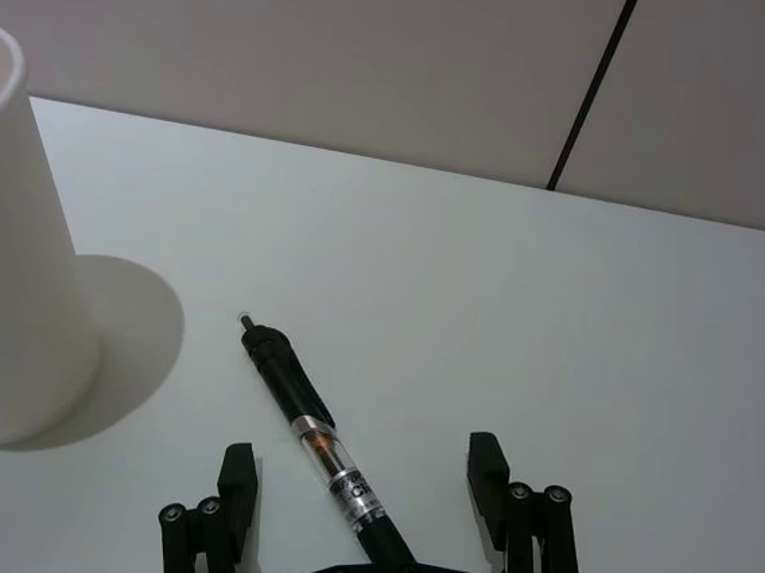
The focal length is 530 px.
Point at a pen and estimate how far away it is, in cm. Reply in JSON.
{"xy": [270, 351], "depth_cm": 20.4}
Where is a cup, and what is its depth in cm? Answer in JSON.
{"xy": [10, 335], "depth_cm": 14.8}
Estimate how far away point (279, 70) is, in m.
0.275
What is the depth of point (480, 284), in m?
0.249
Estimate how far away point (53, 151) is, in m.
0.286
